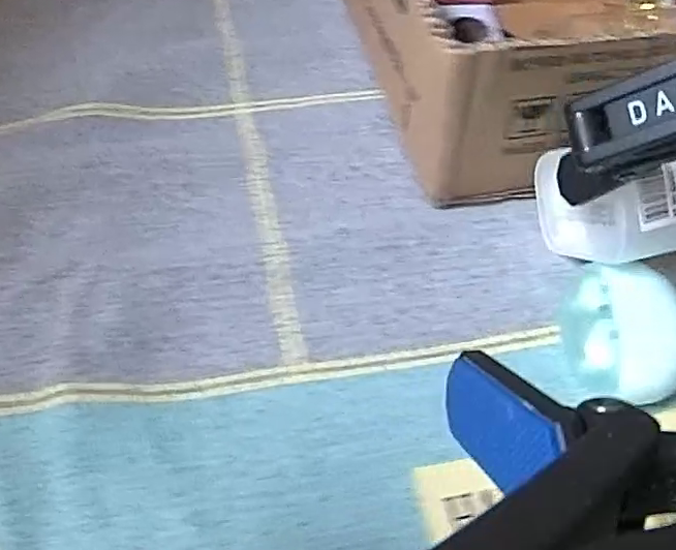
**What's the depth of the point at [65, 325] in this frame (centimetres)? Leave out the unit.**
26.2

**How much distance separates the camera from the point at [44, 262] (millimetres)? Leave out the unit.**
281

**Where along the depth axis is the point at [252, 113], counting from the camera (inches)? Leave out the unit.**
13.9

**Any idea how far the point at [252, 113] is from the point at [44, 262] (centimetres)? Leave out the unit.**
12.5

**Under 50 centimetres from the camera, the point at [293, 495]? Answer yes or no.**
Yes.

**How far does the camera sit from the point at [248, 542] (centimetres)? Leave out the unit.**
22.2

